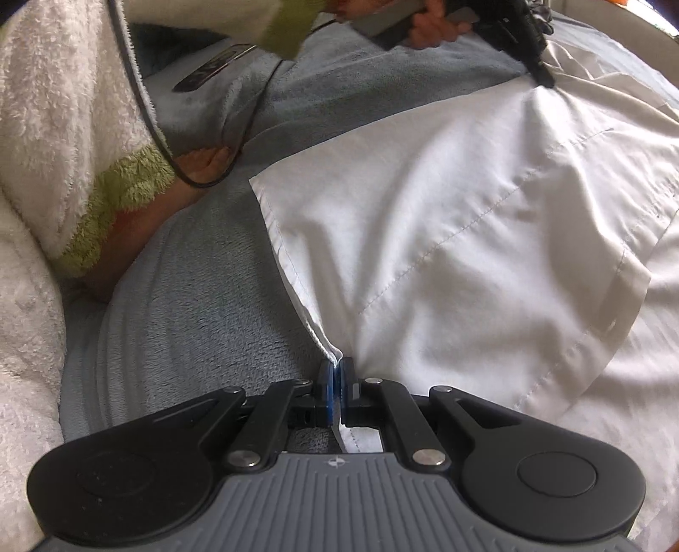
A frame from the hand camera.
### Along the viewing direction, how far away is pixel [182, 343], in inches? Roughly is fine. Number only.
7

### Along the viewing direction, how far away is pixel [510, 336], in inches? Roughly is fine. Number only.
6

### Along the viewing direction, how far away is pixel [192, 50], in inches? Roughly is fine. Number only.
21

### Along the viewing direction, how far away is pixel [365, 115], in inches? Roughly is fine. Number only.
10

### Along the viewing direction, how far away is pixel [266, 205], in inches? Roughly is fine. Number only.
8

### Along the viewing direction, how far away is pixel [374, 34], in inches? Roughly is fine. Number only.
9

